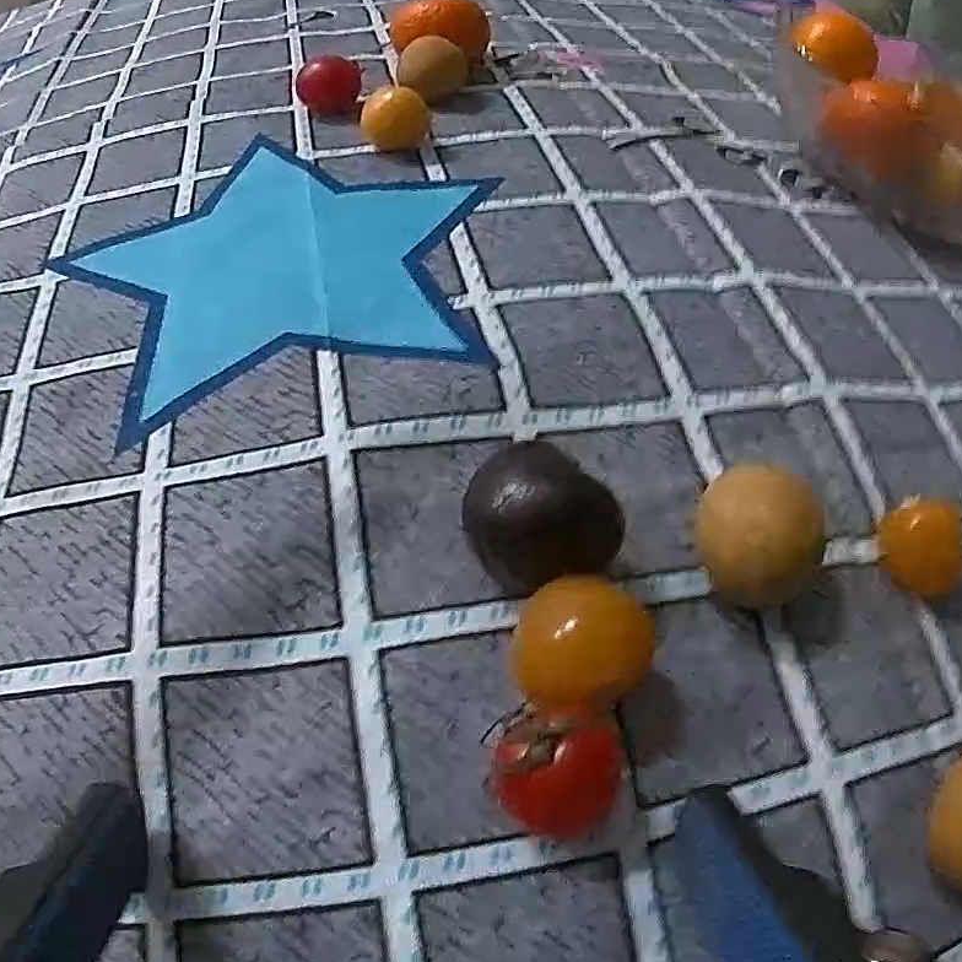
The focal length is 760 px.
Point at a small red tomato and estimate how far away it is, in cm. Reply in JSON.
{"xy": [554, 768], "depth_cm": 10.7}
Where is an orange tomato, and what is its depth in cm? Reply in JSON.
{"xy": [832, 37], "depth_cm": 18.9}
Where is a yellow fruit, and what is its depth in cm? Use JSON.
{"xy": [757, 525], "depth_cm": 12.2}
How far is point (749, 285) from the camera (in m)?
0.182
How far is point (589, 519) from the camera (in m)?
0.125
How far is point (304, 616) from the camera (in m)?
0.138
